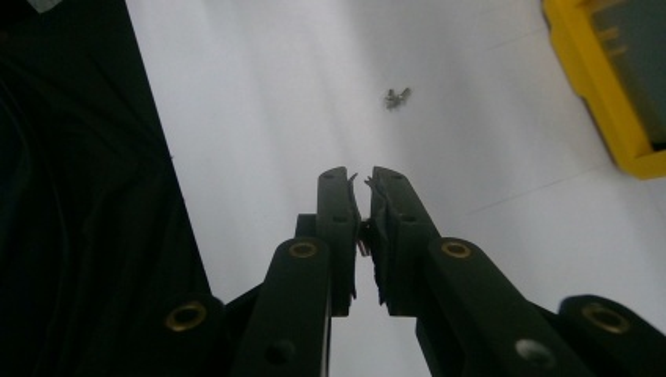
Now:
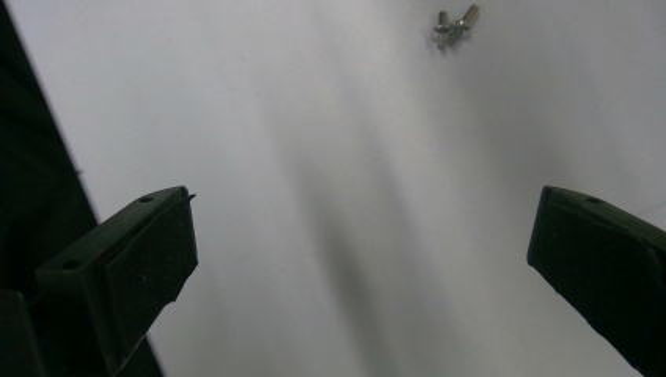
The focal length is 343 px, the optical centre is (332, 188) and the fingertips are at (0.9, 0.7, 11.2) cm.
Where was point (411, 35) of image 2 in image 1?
[373, 100]
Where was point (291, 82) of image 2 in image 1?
[304, 118]
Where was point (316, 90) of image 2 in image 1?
[318, 124]
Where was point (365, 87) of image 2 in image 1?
[346, 125]
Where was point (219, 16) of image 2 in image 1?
[266, 78]
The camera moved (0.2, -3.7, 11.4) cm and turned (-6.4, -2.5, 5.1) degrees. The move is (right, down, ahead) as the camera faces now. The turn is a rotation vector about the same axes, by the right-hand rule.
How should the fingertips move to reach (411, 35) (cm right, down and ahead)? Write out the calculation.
Match in image 1: (373, 100)
Lens distortion: small
Without the rotation = (373, 100) rotated by (6.4, 2.5, -5.1) degrees = (380, 53)
Parallax in x = 380 - 411 = -31 px
Pixels from centre = 380 - 332 = 48 px
Depth = (focal length * move right - pixels from centre * move ahead) / parallax = (343 * 0.2 - 48 * 11.4) / (-31) = (68.6 - 547.2) / (-31) = -478.6 / (-31) = 15.4 cm
Right of the camera = (x - centre x) * depth / focal length = (411 - 332) * 15.4 / 343 = 3.5 cm
Down from the camera = (y - centre y) * depth / focal length = (35 - 188) * 15.4 / 343 = -6.9 cm
Offset = (right, down, depth) - fingertips = (3.5, -6.9, 15.4) - (0.9, 0.7, 11.2) = (2.6, -7.6, 4.2) cm
Between the fingers? no
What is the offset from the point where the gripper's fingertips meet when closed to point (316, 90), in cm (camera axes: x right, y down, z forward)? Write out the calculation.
Match in image 1: (318, 124)
Lens distortion: small
Without the rotation = (318, 124) rotated by (6.4, 2.5, -5.1) degrees = (325, 84)
Parallax in x = 325 - 316 = 9 px, too small to triangulate
Estimated depth: about 15.6 cm
Right of the camera = (x - centre x) * depth / focal length = (316 - 332) * 15.6 / 343 = -0.7 cm
Down from the camera = (y - centre y) * depth / focal length = (90 - 188) * 15.6 / 343 = -4.5 cm
Offset = (right, down, depth) - fingertips = (-0.7, -4.5, 15.6) - (0.9, 0.7, 11.2) = (-1.6, -5.2, 4.4) cm
Between the fingers? no
